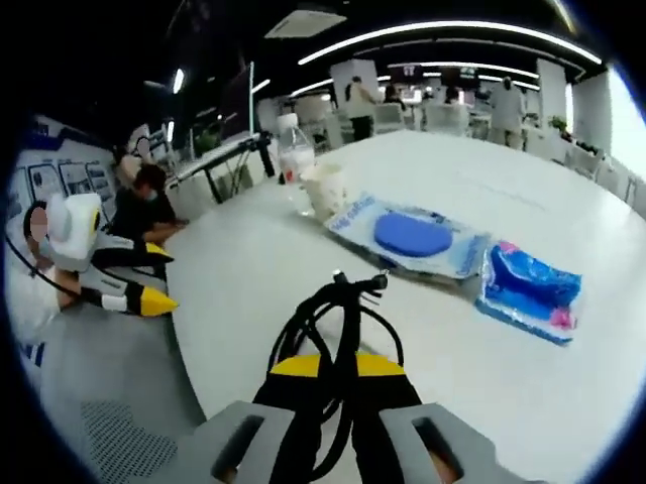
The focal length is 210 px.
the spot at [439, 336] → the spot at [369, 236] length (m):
0.16
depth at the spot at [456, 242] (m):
0.23
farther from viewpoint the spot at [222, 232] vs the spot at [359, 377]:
spot at [222, 232]
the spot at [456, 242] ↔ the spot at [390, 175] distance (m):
0.28
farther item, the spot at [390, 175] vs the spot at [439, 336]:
spot at [390, 175]
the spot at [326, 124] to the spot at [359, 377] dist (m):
4.32
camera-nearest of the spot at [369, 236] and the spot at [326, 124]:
spot at [369, 236]
